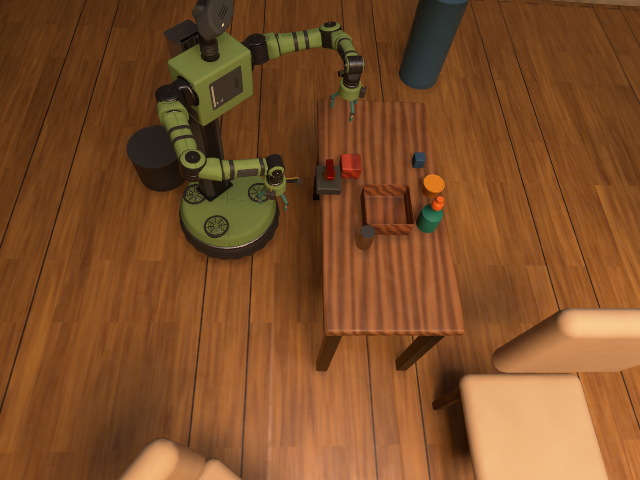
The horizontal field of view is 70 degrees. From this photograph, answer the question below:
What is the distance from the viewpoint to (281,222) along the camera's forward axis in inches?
111.29

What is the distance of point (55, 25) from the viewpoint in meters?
3.488

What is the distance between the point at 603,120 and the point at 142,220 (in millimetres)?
3427

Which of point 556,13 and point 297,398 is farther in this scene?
point 556,13

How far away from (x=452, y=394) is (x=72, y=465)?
179.4cm

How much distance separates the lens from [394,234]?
1.909m

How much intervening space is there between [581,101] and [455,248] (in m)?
1.813

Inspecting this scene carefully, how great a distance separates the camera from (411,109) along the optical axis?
89.50 inches

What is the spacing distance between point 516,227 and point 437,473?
5.208 ft

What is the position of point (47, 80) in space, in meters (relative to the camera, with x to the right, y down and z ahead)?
(-1.929, -1.129, 3.219)

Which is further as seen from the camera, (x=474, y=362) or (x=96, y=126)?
(x=96, y=126)

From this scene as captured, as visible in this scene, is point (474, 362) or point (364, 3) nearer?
point (474, 362)

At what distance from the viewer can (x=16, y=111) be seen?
3066mm

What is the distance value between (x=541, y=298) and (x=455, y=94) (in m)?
1.680

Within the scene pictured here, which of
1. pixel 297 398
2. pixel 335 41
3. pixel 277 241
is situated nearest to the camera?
pixel 335 41

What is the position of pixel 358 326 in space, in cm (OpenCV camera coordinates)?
(14.5, 32.6, 171.6)

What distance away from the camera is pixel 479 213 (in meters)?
2.983

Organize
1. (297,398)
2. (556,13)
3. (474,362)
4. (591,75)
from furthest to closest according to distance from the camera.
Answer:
(556,13)
(591,75)
(474,362)
(297,398)

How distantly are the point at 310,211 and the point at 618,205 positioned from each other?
2.114 metres

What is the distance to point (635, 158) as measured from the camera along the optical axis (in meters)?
3.330

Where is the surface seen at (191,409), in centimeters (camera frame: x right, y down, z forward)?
(-64.2, 84.7, 227.3)

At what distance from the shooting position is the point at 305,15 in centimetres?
378.9

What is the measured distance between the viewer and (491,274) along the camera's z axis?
9.105ft
